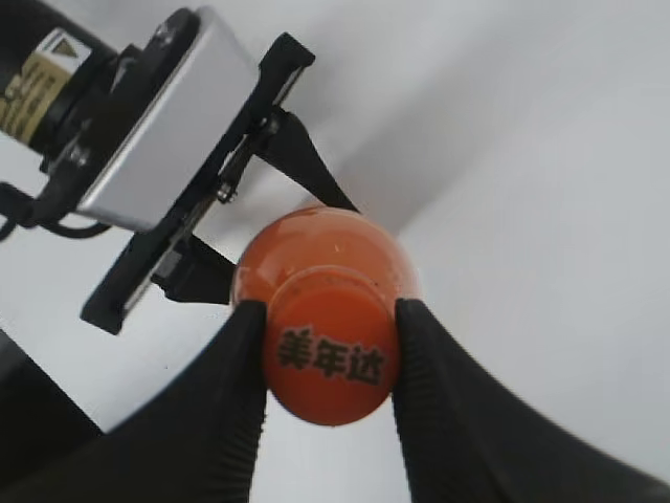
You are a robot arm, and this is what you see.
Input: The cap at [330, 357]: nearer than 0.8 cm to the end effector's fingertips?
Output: no
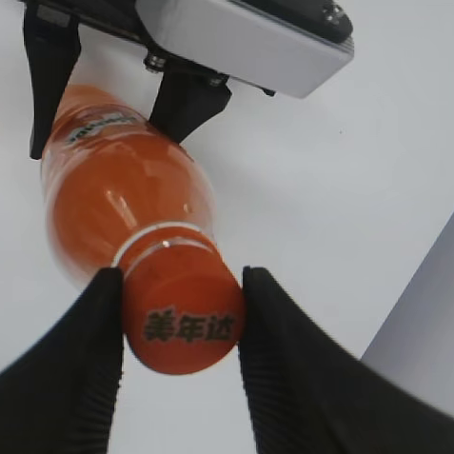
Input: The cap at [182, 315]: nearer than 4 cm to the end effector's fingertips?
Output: yes
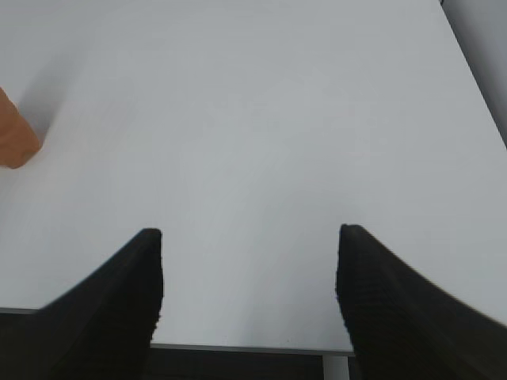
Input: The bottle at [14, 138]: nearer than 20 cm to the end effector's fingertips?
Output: no
